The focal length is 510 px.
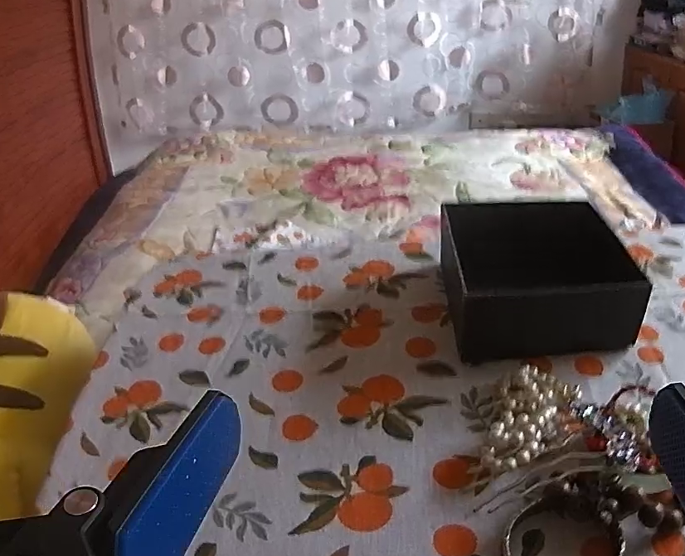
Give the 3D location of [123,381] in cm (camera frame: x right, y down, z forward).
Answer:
(-15.9, 7.4, 33.8)

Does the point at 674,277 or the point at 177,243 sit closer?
the point at 674,277

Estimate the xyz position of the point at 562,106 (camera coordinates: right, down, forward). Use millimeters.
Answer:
(981, -784, 2069)

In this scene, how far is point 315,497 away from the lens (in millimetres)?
255

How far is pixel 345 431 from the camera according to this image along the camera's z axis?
0.292 m

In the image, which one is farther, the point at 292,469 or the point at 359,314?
the point at 359,314

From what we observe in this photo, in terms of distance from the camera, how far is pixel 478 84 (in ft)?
6.786

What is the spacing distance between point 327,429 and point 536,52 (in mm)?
2142

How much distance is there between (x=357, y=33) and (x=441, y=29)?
13.98 inches

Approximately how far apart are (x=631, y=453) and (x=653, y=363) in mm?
109

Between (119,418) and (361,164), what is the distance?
108.7 centimetres

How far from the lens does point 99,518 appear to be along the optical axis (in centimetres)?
7.0

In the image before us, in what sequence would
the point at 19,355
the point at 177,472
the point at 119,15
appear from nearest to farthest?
the point at 177,472 < the point at 19,355 < the point at 119,15

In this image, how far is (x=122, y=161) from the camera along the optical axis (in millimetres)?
2214

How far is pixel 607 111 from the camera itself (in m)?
1.791

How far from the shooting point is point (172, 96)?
6.795 ft

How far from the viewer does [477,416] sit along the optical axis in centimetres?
29.0

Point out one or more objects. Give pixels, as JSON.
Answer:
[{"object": "metal bangle", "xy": [563, 552]}, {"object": "open black box", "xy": [542, 278]}]
